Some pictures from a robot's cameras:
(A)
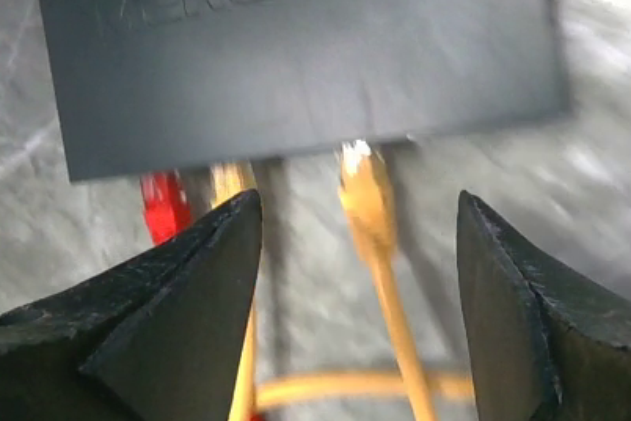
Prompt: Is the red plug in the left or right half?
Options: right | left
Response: left

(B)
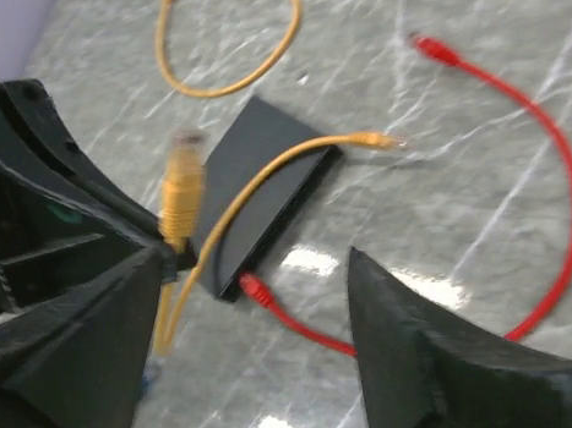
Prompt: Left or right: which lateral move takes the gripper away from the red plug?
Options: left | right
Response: left

